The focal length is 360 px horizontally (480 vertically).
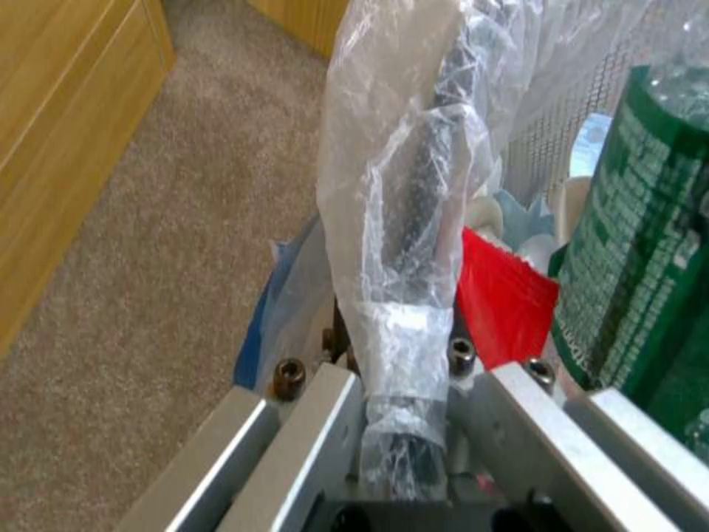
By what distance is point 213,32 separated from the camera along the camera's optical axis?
0.37 metres

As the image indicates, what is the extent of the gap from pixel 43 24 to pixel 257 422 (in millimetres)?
296

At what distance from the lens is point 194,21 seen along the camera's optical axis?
14.40 inches

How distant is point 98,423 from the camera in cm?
27.7

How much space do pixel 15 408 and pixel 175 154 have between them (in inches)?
7.65

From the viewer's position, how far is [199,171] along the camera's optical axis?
1.099 ft

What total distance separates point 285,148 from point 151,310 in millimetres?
167

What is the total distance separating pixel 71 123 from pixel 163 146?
7.9 centimetres

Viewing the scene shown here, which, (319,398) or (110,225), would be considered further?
(110,225)

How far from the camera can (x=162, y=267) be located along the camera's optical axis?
31.1 cm

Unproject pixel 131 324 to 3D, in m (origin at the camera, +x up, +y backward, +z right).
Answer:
(-0.033, -0.297, -0.185)

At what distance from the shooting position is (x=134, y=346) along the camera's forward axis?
0.29m

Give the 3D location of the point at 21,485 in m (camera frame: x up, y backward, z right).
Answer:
(-0.118, -0.259, -0.242)

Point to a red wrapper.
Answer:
[502,299]

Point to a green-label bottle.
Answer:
[635, 274]

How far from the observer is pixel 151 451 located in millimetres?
282

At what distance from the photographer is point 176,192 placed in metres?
0.33

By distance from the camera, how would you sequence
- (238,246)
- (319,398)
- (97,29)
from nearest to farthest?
(319,398) < (97,29) < (238,246)
